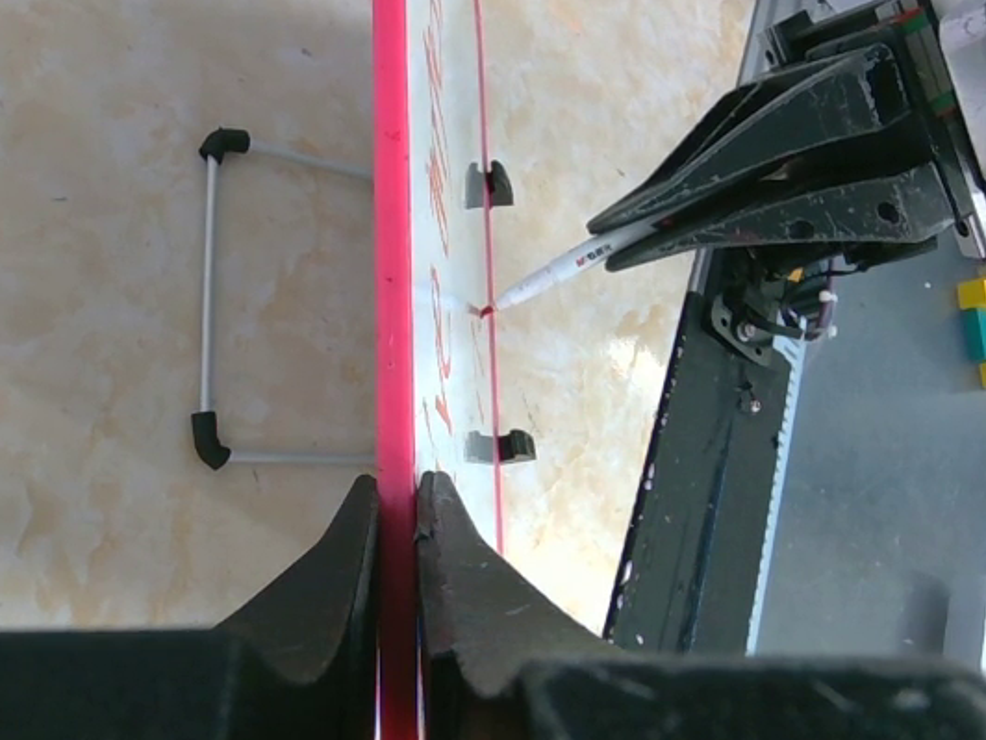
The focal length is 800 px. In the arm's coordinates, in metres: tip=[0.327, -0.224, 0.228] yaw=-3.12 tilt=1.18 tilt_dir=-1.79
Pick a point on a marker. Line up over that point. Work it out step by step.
Marker: pixel (610, 242)
Where the gripper would land: (139, 547)
Gap right in the image ≈ 0.142 m
Gap up in the image ≈ 0.116 m
Image right, in the arm's axes = (cos(yaw), sin(yaw)) = (cos(-3.12), sin(-3.12)) = (-1.000, -0.022)
Image up, in the arm's axes = (-sin(yaw), cos(yaw)) = (0.022, -1.000)
Move = gap right × image right + gap up × image up = 0.142 × (-1.000, -0.022) + 0.116 × (0.022, -1.000) = (-0.139, -0.119) m
Target = tip + move = (0.327, -0.224) + (-0.139, -0.119) = (0.188, -0.343) m
Distance to move = √((-0.139)² + (-0.119)²) = 0.183 m
Lined up to begin with (within 0.02 m)? 0.183 ≥ 0.02, so no
